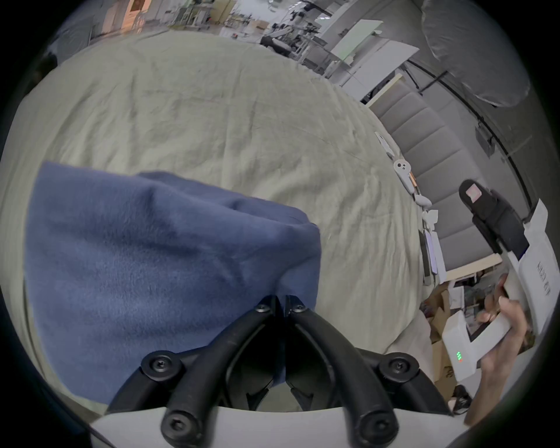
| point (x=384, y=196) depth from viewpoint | 32.9 cm |
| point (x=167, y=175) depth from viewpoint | 11.9 cm |
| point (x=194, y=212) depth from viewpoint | 11.0 cm |
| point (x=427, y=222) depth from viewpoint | 46.7 cm |
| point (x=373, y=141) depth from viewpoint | 47.8 cm |
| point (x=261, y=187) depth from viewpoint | 16.5 cm |
